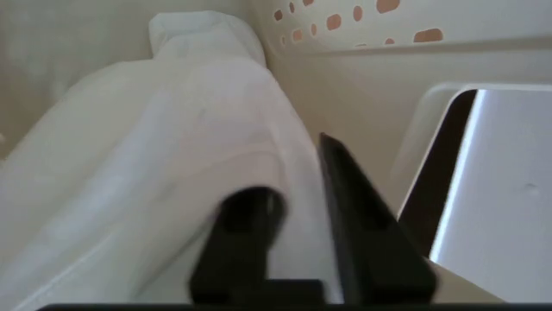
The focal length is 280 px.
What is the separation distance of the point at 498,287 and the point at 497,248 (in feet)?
0.207

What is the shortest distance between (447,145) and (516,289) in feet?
0.899

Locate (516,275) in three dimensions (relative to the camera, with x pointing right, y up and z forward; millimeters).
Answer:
(388, -190, 452)

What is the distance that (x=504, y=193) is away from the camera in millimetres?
482

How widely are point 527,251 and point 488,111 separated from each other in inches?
9.84

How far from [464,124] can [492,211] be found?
0.567 ft

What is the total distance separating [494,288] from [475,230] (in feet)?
0.318

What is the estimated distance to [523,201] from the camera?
0.456 meters

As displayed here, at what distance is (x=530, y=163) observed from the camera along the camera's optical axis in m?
0.452

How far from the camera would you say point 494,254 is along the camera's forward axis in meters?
0.484

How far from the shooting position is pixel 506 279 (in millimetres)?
463

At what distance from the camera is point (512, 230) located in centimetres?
46.4

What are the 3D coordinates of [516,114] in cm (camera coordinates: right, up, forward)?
(41.3, 7.3, 48.0)

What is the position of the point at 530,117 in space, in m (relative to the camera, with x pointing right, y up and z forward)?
(0.420, 0.065, 0.460)

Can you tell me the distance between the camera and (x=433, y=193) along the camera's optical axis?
59.5 centimetres

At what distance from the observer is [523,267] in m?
0.445

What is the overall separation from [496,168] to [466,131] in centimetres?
9.2

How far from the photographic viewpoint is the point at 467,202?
536 mm
